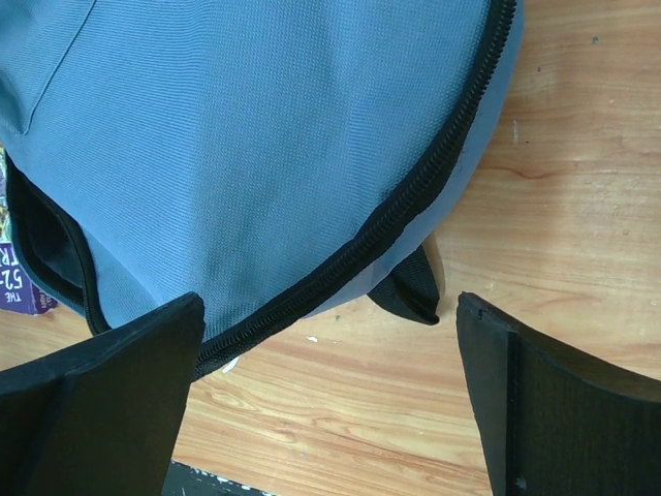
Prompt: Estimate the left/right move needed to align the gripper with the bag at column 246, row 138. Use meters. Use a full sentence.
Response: The lateral offset of the bag at column 246, row 138 from the gripper fingertips is 0.03 m left.

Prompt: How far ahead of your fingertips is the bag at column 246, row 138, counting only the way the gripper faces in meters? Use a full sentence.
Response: The gripper's remaining advance to be level with the bag at column 246, row 138 is 0.05 m.

